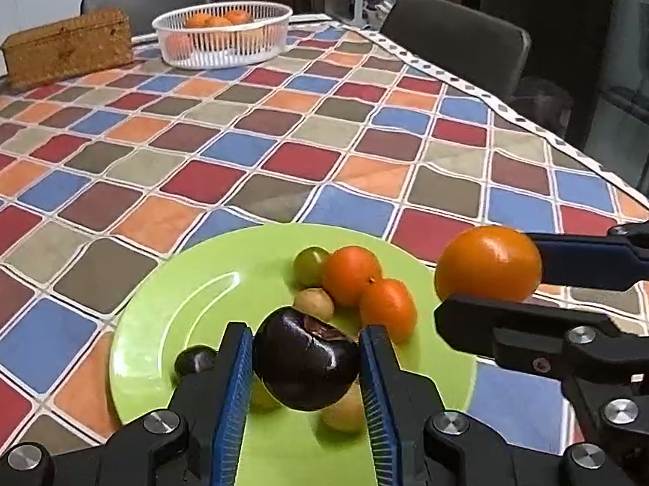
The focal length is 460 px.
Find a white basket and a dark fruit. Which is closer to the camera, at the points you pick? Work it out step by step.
White basket: pixel (249, 43), depth ≈ 77.9 cm
Dark fruit: pixel (308, 364), depth ≈ 11.3 cm
Depths: 11.3 < 77.9
Closer to the camera: dark fruit
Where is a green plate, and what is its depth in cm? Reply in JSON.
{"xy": [295, 466], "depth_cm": 21.0}
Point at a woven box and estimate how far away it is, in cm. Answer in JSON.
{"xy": [74, 46], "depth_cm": 74.0}
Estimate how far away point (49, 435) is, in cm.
22.5
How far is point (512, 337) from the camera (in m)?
0.110
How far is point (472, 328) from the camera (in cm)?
12.3
